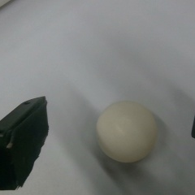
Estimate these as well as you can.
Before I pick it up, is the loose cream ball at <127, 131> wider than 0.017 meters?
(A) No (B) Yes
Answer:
(B) Yes
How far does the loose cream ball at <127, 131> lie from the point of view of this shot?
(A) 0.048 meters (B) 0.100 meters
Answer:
(B) 0.100 meters
